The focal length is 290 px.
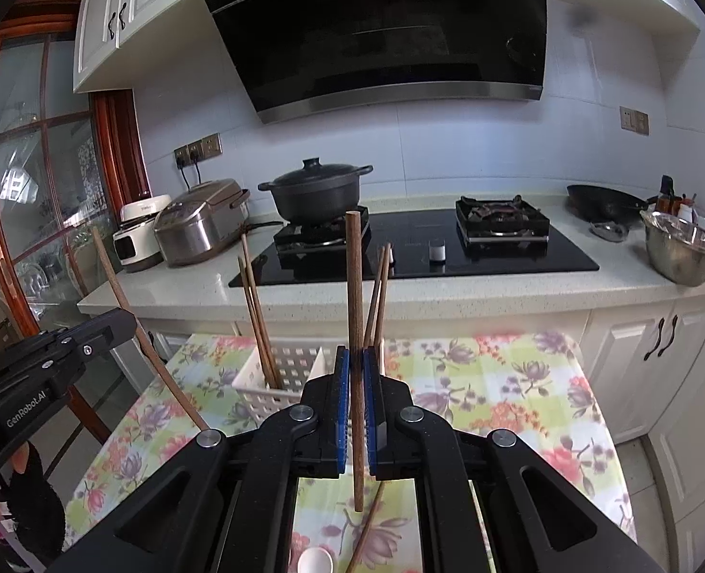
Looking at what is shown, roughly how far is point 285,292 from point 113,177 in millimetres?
1193

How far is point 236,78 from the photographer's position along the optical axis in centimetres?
83.4

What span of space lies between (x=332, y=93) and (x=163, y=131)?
2.692ft

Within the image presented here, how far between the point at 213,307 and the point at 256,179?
65.4 cm

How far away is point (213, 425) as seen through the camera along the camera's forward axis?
39.6 centimetres

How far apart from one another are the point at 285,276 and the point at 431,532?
59.0cm

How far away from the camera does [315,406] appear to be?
0.279 feet

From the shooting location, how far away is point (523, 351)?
0.44 m

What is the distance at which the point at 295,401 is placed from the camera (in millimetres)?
263

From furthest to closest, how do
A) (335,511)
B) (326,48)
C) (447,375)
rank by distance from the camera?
(326,48) → (447,375) → (335,511)

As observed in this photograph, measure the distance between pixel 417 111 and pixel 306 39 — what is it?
419 millimetres

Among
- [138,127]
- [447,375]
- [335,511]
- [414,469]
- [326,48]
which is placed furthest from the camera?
[138,127]

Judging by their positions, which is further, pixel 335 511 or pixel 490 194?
pixel 490 194

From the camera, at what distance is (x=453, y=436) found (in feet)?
0.22

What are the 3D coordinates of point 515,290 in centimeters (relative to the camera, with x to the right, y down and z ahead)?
(27.0, 0.7, 43.6)

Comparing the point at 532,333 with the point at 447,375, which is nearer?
the point at 447,375

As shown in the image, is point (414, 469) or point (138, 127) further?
point (138, 127)

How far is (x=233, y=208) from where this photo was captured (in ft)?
2.89

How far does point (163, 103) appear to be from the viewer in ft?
2.98

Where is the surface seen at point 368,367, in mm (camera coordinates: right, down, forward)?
(6, 30, 105)

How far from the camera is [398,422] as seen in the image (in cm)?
7.6

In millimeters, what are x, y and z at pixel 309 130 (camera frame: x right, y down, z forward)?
(-149, -535, 907)

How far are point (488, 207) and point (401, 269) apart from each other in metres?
0.32
